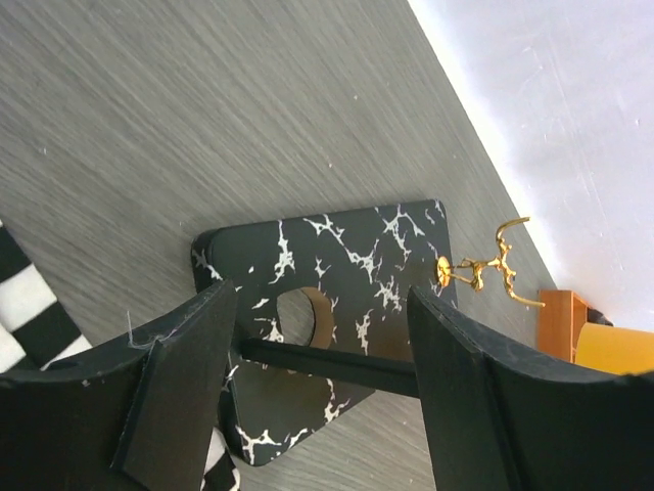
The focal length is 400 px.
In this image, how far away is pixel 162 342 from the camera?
8.9 centimetres

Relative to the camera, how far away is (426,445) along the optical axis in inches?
15.02

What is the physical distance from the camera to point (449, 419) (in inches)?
4.00

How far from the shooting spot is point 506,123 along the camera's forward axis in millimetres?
505

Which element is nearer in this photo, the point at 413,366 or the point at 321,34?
the point at 413,366

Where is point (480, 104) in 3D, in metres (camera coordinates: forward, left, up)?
(0.492, -0.190, 0.176)

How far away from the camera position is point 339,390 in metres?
0.274

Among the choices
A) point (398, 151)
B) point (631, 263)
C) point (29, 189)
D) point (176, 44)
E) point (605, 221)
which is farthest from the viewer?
point (631, 263)

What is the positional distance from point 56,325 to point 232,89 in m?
0.164

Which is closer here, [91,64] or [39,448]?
[39,448]

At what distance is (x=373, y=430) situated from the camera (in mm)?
327

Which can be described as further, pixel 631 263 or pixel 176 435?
pixel 631 263

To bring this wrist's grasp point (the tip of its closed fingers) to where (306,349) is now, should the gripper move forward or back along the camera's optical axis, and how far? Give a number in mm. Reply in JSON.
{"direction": "forward", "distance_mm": 42}

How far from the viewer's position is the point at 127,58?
20.5cm

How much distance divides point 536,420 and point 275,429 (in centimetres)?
20.1

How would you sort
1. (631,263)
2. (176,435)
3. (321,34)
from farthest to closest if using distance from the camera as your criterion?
(631,263)
(321,34)
(176,435)

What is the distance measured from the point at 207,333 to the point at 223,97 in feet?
0.577

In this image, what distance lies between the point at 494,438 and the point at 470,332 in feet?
0.090

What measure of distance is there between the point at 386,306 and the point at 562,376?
255mm

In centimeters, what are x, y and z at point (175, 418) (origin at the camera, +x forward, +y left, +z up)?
(9.1, 3.5, -3.9)

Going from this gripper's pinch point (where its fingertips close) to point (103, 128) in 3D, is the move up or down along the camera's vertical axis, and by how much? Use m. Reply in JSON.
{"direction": "up", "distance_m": 0.075}

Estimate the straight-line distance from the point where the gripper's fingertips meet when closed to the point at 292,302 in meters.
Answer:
0.127

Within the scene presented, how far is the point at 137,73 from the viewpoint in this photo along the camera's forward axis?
208 mm

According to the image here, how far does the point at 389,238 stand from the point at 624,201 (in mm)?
414

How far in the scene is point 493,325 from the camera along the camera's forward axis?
19.94 inches

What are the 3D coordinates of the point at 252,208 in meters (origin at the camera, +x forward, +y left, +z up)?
(0.255, 0.047, 0.025)

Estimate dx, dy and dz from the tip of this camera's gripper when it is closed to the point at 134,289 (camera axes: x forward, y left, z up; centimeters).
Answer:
(5.1, 9.5, -0.4)
